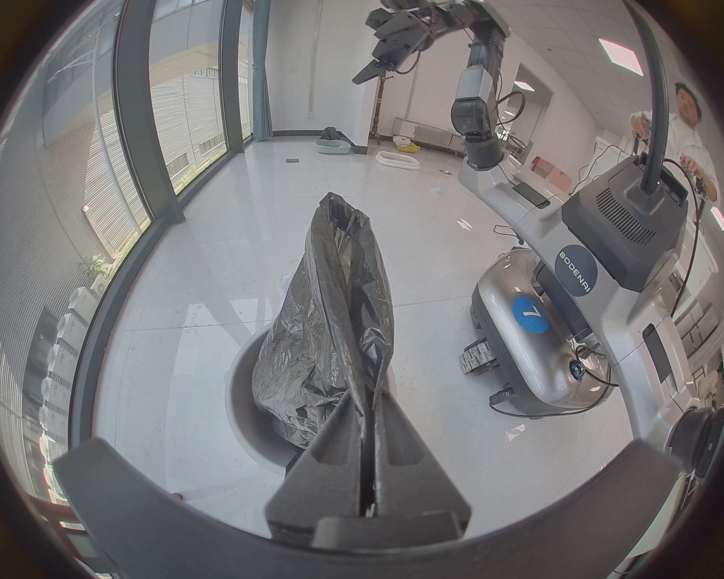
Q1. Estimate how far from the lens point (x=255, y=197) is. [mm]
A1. 1046 millimeters.

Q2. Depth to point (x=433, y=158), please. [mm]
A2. 2395 millimeters.

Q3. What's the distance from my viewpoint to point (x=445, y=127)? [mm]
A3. 2531 millimeters.

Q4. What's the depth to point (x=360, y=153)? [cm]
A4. 196.5 centimeters.

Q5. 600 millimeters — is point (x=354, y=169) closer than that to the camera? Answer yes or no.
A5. No.

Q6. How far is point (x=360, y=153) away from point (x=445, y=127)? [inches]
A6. 74.7 inches.

